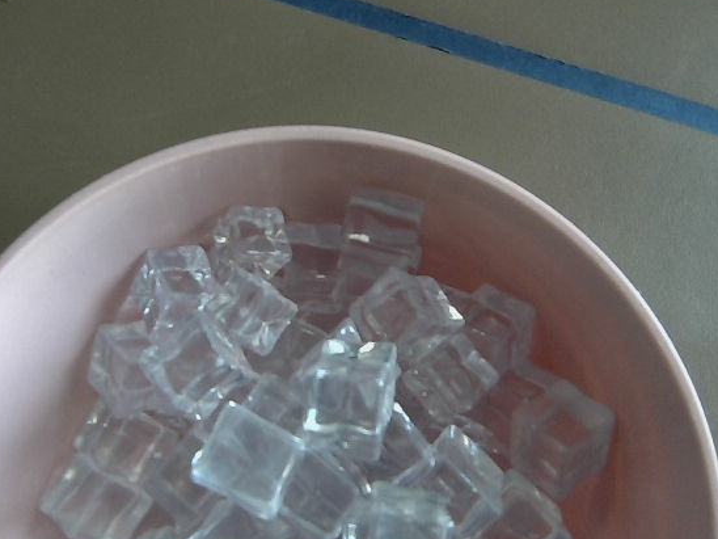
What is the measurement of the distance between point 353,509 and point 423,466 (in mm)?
24

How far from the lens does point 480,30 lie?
246 millimetres

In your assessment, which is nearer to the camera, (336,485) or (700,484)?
(700,484)

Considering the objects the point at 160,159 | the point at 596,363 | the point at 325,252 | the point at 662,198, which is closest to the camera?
the point at 160,159

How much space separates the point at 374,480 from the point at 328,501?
15 mm

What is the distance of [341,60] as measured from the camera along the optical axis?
0.807 ft

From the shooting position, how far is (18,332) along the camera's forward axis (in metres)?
0.165

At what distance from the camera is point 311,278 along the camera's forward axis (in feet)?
0.640

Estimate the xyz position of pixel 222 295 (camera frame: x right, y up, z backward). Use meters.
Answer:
(-0.043, -0.008, -0.188)

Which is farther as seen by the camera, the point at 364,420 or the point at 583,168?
the point at 583,168

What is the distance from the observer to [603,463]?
0.181 m

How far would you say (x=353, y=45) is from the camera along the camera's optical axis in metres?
0.246

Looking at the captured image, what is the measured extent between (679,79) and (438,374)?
0.163 meters

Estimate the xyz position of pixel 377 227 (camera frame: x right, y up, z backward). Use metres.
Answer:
(0.006, 0.013, -0.181)

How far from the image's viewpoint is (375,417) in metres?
0.179

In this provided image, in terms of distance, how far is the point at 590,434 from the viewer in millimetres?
179

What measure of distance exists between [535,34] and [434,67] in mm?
43

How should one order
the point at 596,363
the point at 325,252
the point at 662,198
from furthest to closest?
the point at 662,198
the point at 325,252
the point at 596,363

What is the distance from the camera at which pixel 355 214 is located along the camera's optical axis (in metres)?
0.181

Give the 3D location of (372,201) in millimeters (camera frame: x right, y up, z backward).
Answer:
(4, 20, -178)

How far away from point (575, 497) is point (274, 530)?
91mm

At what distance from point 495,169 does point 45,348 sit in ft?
0.573

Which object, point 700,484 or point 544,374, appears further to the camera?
point 544,374
